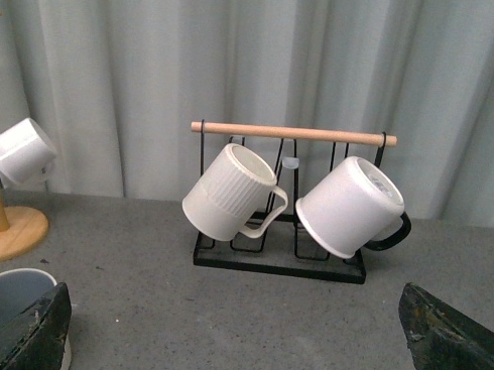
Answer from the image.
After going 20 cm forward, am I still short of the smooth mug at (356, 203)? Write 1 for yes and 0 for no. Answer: 1
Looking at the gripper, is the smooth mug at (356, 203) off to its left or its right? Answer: right
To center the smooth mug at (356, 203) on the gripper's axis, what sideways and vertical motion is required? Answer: 16.6 cm right, 14.6 cm down
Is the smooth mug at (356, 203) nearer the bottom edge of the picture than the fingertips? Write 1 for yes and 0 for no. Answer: 0
